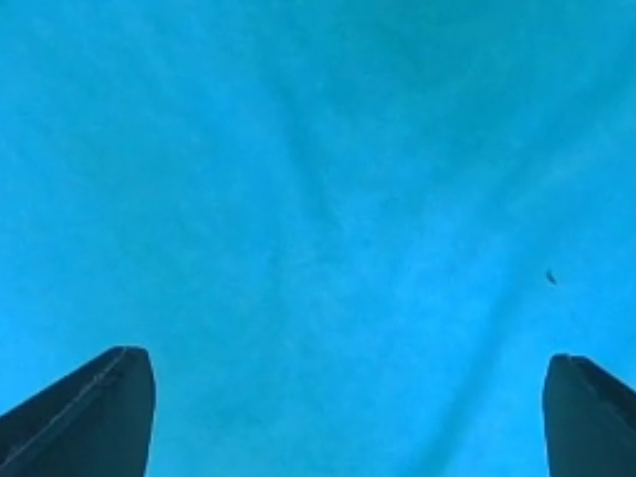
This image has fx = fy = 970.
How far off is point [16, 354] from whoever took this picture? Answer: 0.279m
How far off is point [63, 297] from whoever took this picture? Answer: 0.268m
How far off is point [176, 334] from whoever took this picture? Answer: 0.267m
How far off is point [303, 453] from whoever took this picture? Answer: 0.275m
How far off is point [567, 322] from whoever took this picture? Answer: 0.237m
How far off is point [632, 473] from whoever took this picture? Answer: 0.101m
